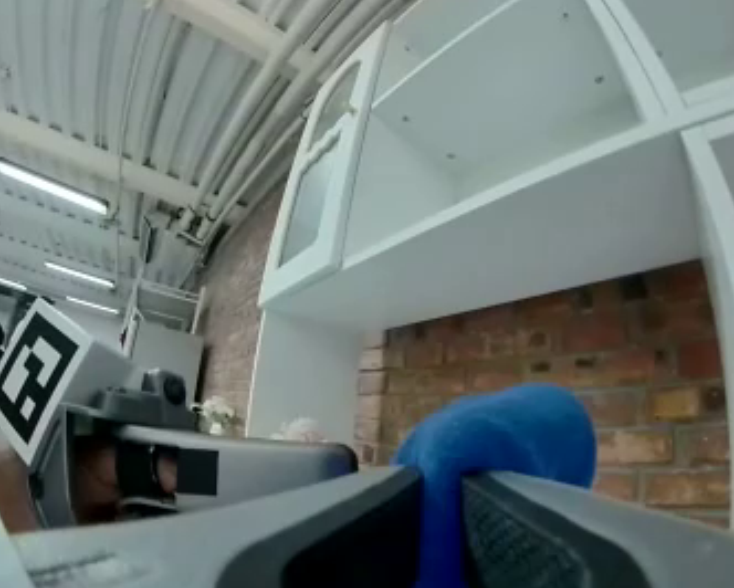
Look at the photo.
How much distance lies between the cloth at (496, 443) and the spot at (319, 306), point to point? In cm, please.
approx 55cm

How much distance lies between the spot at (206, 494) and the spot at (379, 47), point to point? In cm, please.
approx 81cm

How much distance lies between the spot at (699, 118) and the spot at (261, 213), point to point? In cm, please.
approx 259cm

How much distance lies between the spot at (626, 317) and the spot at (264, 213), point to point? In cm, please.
approx 240cm

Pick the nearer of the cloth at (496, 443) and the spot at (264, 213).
Going with the cloth at (496, 443).

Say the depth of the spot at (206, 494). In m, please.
Roughly 0.13m.

